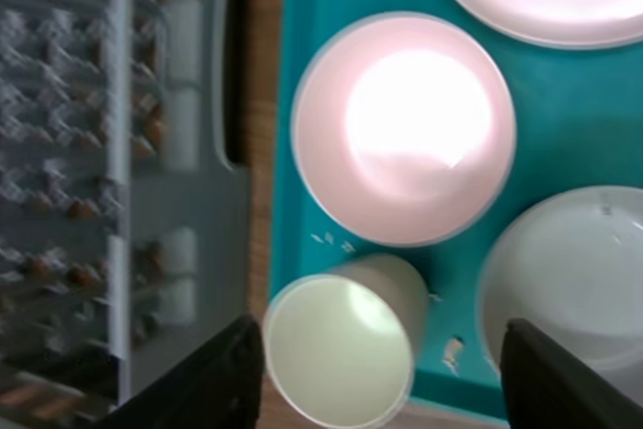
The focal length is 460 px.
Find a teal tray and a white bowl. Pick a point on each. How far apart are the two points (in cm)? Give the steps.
Teal tray: at (595, 97), depth ≈ 24.8 cm
White bowl: at (404, 125), depth ≈ 27.8 cm
Difference in the image plane ≈ 10.4 cm
Depth difference = 27.8 − 24.8 = 3.0 cm
Straight-line distance = √(difference in the image plane² + depth difference²) = √(10.4² + 3.0²) = 10.8 cm
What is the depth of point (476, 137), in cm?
26.6
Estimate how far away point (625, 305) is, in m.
0.25
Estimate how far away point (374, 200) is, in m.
0.28
